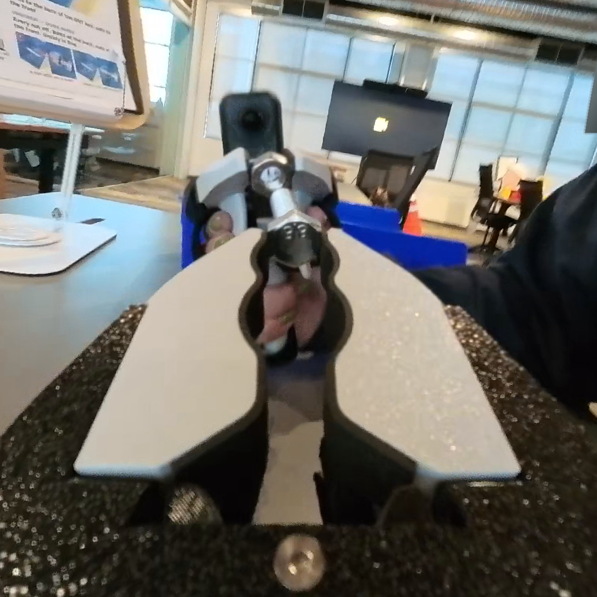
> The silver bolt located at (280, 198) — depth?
Looks like 14.8 centimeters.
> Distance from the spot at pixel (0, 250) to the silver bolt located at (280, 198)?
Close to 43.9 centimeters.
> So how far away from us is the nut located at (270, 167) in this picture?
Somewhere near 16.0 centimeters.
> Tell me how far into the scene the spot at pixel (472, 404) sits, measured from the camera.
That's 7.5 centimeters.
